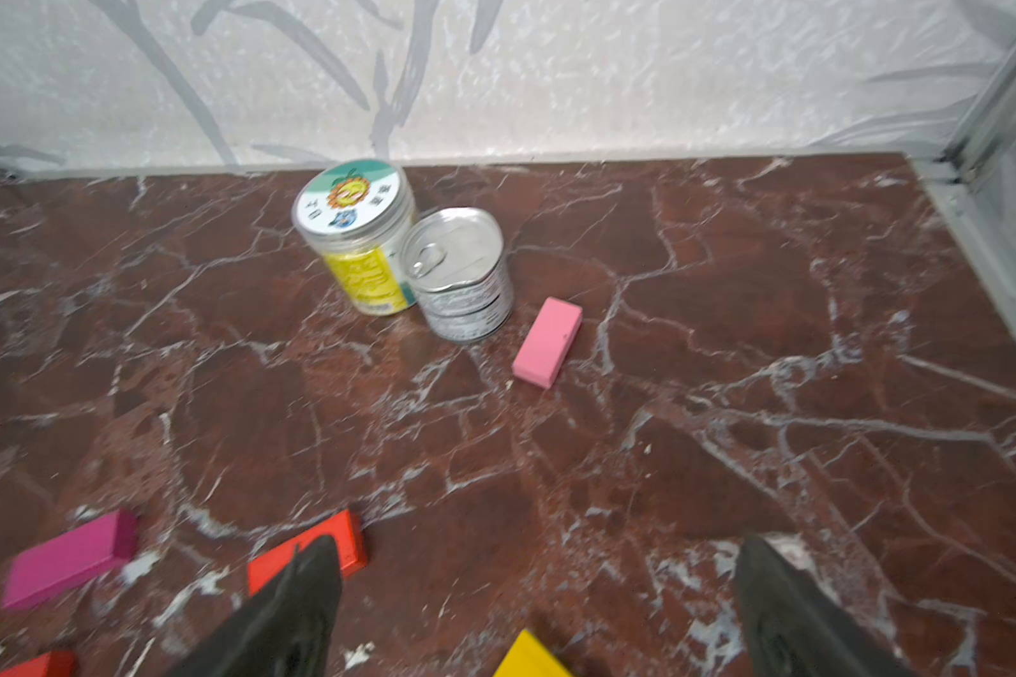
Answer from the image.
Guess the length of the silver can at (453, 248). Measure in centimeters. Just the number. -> 9.4
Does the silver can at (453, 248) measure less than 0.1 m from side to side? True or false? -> True.
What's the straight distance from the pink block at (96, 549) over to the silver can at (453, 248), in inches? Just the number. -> 10.9
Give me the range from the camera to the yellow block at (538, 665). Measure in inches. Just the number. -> 8.3
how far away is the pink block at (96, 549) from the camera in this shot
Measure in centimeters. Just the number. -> 26.2
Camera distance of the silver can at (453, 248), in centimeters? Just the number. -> 30.6
